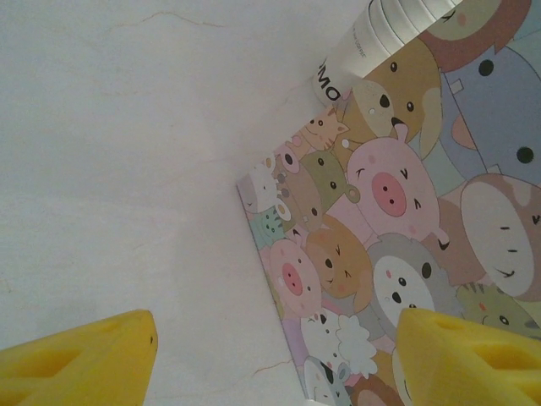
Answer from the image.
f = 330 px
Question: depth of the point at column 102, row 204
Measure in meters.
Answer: 0.257

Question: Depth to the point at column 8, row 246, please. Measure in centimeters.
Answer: 22.0

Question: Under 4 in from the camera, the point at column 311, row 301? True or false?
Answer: false

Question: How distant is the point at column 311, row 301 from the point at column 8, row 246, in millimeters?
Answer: 216

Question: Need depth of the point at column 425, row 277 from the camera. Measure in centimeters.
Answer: 17.1

